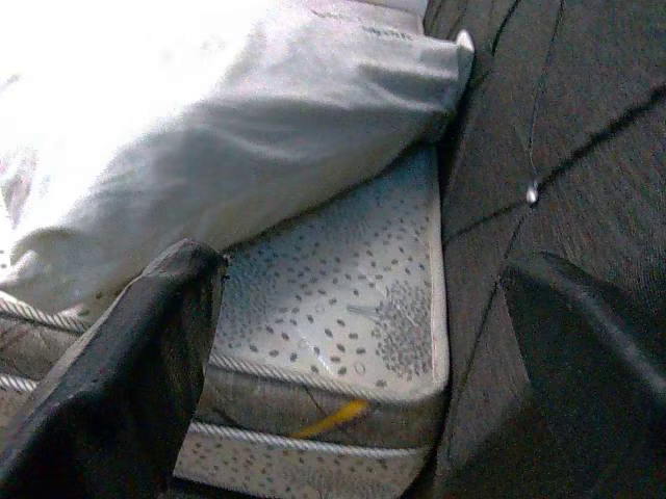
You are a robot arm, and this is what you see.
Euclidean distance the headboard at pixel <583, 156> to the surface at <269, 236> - 31 cm
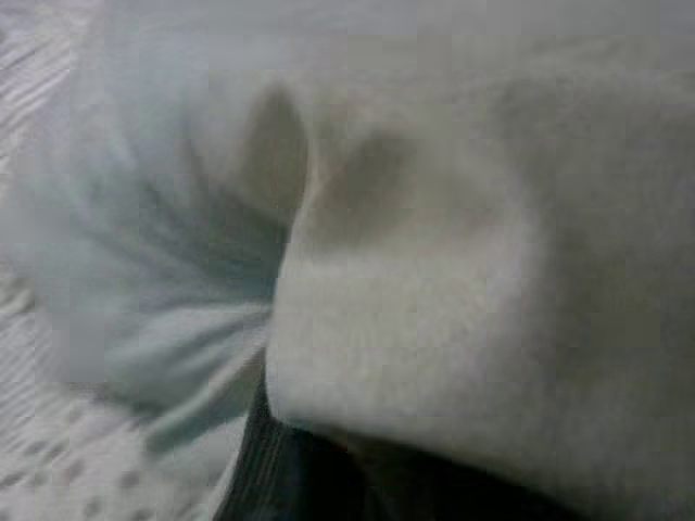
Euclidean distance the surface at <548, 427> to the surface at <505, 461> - 1 cm
